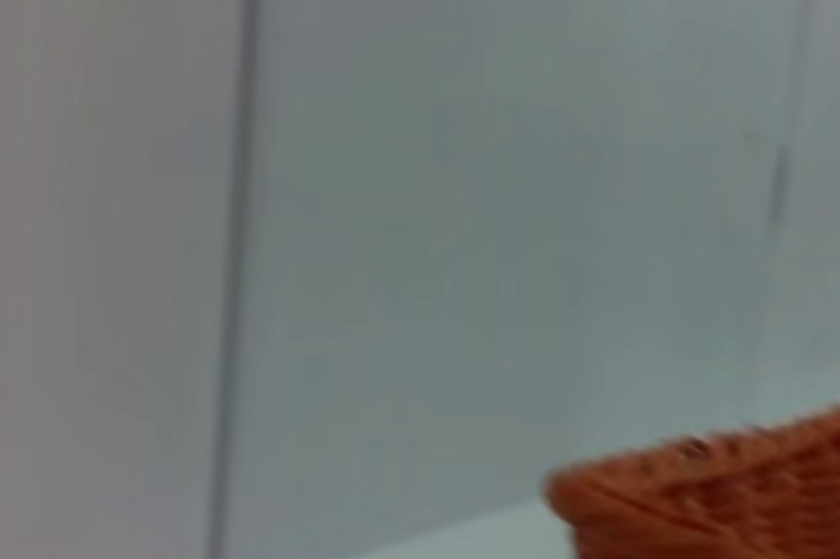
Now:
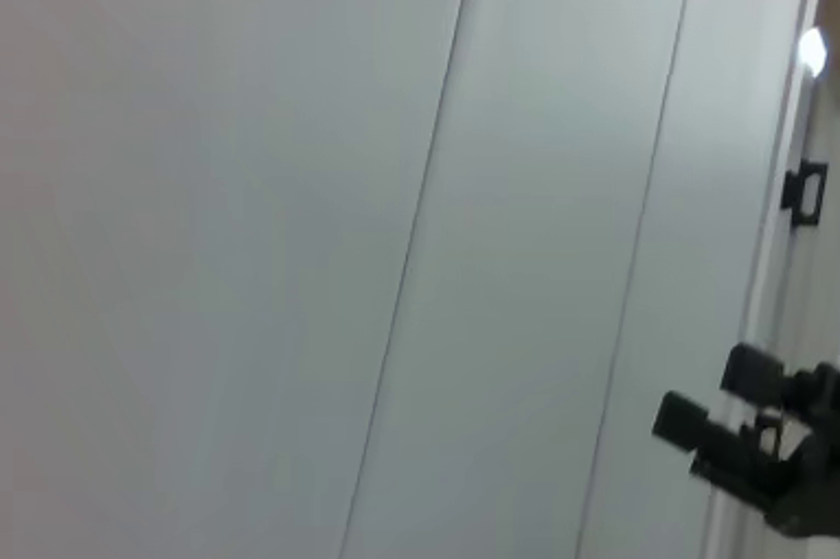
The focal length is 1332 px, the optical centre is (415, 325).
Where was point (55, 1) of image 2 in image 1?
out of view
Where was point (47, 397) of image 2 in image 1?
out of view
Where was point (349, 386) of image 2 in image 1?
out of view
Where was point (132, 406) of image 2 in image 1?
out of view
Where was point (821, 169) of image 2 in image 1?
out of view
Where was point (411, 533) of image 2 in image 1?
out of view
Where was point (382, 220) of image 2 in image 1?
out of view
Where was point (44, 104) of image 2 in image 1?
out of view
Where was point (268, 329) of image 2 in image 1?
out of view
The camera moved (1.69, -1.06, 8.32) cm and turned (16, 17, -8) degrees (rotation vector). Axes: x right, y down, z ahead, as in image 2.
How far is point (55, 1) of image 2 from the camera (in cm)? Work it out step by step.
Same point in image 1: out of view, so can't triangulate
Estimated depth ~ 45.3 cm
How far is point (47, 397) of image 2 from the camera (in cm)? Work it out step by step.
Same point in image 1: out of view, so can't triangulate
Estimated depth ~ 48.7 cm
